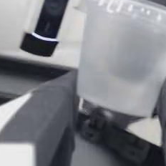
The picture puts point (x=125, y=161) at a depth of 54.5 centimetres.
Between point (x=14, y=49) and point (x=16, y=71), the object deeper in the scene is point (x=14, y=49).
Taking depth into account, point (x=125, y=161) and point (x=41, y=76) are 27.9 centimetres apart.
